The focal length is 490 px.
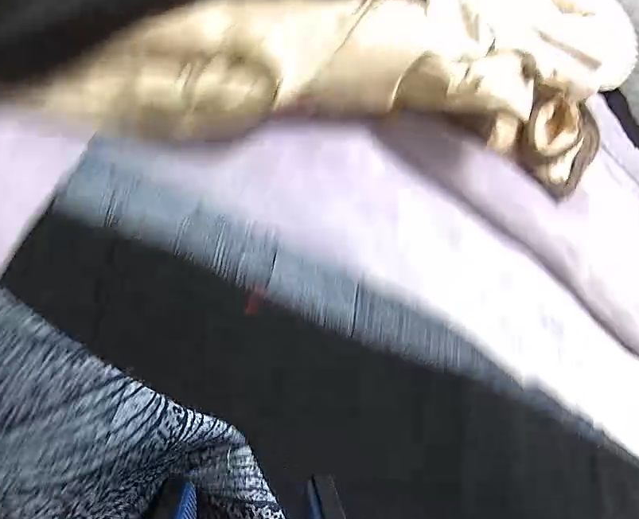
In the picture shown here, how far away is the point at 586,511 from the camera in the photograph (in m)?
0.357

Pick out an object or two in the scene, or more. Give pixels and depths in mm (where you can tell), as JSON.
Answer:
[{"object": "beige garment", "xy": [324, 59], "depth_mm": 325}, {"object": "grey leaf-patterned band", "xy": [55, 424]}]

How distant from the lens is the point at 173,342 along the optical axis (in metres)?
0.233

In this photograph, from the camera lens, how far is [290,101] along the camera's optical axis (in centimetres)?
32.9

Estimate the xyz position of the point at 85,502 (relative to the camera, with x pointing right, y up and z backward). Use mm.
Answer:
(-51, -52, -89)

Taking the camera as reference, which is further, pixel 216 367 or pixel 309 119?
pixel 309 119

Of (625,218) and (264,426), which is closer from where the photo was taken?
(264,426)

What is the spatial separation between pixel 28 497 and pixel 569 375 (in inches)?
19.41

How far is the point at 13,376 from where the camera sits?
0.097m

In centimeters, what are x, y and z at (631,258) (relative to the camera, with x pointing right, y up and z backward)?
(55.8, 3.0, -75.3)

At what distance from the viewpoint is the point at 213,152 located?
324 mm

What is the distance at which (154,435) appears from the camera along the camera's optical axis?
0.322 ft

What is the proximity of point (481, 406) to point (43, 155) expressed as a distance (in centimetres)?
33.8

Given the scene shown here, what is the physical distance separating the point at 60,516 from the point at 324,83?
30.8 centimetres

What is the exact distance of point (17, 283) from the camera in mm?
205

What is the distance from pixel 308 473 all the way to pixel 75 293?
15.1 cm

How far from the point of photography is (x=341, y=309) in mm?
312

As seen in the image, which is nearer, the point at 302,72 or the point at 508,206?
the point at 302,72
